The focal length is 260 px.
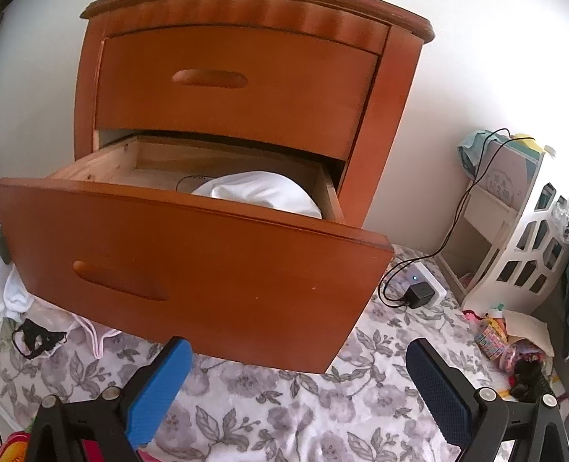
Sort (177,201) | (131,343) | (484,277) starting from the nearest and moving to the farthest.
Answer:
(177,201) < (131,343) < (484,277)

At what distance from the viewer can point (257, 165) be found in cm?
43.1

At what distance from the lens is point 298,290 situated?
16.2 cm

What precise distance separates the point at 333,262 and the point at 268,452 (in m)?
0.25

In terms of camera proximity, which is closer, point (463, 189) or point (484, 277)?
point (484, 277)

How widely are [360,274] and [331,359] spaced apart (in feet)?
0.31

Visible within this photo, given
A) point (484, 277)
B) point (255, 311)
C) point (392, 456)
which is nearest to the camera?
point (255, 311)

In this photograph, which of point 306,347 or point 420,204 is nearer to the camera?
point 306,347

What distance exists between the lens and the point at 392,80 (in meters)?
0.25

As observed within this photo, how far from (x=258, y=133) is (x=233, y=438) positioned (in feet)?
1.22

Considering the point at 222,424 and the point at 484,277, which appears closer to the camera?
the point at 222,424

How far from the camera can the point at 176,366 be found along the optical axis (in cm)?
9.2

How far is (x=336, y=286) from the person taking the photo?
15.9 centimetres

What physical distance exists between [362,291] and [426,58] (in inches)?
26.79

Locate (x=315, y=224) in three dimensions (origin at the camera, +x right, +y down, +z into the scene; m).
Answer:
(0.018, -0.004, 0.147)

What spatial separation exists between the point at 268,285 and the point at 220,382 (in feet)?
0.74

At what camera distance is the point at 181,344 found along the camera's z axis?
99mm

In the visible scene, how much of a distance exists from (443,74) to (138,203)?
744mm

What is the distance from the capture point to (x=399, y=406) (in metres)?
0.29

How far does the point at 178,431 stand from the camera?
218 millimetres

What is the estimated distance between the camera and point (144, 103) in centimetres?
28.1

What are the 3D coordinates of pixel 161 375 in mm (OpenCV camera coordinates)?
(-48, 53, 79)

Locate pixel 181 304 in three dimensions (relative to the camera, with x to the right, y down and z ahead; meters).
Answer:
(-0.077, 0.053, 0.175)
